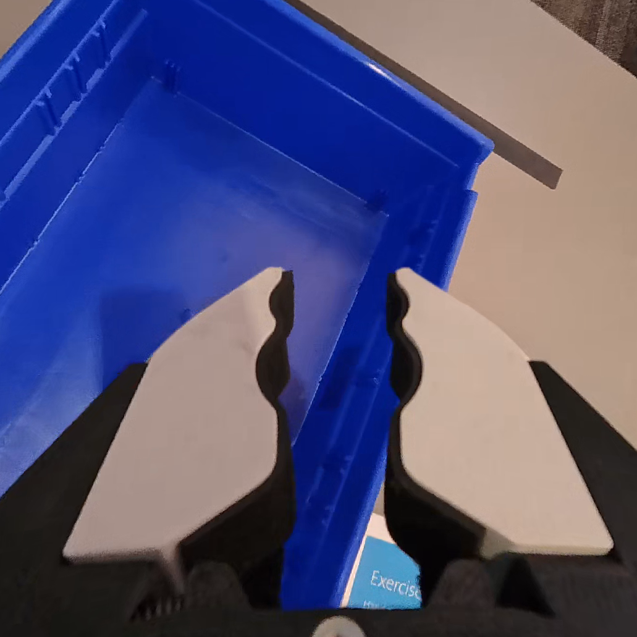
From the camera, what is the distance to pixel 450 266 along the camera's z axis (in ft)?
0.814

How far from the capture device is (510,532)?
6.5 cm

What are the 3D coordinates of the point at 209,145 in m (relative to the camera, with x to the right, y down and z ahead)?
(-0.071, -0.115, 0.326)

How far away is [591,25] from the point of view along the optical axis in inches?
60.88

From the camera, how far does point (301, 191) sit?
34.0cm

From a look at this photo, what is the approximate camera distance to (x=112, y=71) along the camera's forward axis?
0.272m

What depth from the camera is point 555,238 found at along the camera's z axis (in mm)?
407

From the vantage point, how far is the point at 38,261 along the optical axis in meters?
0.284

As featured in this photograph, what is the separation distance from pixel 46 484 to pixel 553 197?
1.434ft

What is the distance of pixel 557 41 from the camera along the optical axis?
451 mm

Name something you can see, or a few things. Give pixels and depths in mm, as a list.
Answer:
- blue plastic bin (10, 159): 230 mm

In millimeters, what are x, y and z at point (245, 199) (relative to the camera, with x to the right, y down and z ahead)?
(-47, -80, 327)
